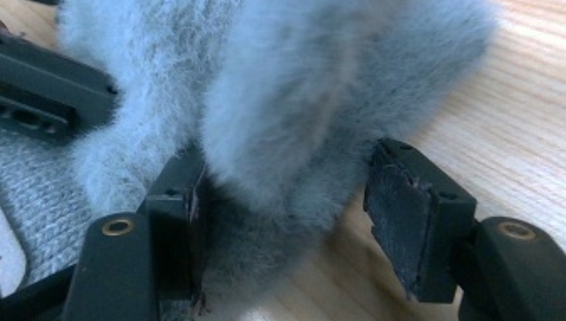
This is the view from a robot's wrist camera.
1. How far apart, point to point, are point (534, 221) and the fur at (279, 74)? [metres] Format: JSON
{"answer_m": 0.082}
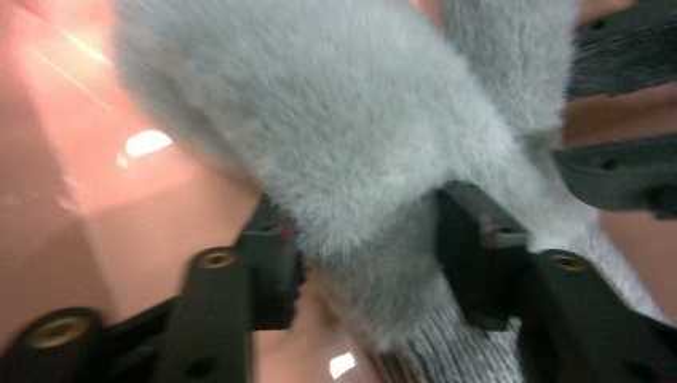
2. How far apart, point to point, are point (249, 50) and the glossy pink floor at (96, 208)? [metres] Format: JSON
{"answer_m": 0.094}
